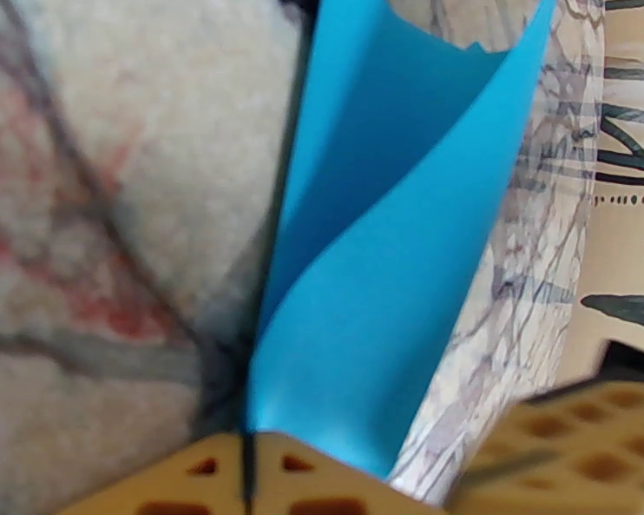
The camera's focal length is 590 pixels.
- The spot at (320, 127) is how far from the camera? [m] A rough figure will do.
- The spot at (320, 127) is at a depth of 0.09 m.
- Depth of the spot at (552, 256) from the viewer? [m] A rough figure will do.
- Measured from the camera, the spot at (552, 256) is 0.38 m away.
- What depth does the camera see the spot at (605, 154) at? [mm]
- Seen from the camera, the spot at (605, 154) lies at a depth of 642 mm.
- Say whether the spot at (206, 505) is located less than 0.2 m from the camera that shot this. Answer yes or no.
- yes
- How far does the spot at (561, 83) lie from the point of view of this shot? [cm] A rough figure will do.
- The spot at (561, 83) has a depth from the camera of 32 cm.
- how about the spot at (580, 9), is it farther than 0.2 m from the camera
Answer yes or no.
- yes
